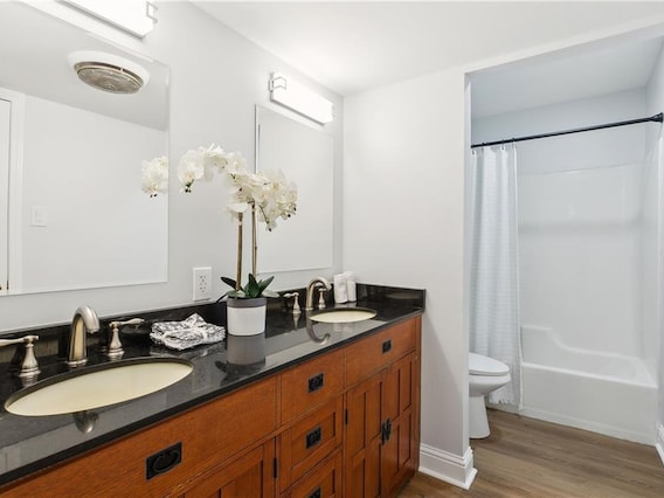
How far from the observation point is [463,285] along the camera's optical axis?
199cm

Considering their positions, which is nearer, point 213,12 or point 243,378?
point 243,378

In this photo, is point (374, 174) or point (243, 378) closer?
point (243, 378)

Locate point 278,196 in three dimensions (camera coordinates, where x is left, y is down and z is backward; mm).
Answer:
(211, -208, -1500)

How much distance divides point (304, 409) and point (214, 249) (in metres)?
0.80

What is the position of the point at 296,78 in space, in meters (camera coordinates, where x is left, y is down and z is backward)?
(0.20, -0.95, -2.09)

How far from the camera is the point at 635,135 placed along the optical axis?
8.84 ft

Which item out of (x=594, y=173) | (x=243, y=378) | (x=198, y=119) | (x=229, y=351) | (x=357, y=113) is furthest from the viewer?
(x=594, y=173)

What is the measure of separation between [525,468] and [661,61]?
8.37ft

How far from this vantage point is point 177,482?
2.79 ft

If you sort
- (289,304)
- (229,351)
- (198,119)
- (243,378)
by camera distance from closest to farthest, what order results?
(243,378) < (229,351) < (198,119) < (289,304)

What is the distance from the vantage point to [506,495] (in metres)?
1.83

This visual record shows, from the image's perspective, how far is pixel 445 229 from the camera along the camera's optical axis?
2.04 meters

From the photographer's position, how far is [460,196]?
1.99m

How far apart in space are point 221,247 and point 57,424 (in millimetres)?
1008

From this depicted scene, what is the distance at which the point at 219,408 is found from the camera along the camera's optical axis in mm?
942

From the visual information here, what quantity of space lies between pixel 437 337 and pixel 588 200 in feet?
6.20

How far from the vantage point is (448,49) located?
1.84 metres

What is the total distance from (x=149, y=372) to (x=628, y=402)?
281 centimetres

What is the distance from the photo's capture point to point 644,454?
2.16 m

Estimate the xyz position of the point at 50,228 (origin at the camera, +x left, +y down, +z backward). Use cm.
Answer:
(86, -6, -117)

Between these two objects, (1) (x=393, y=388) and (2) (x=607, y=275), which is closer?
(1) (x=393, y=388)

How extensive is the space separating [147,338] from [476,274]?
93.4 inches
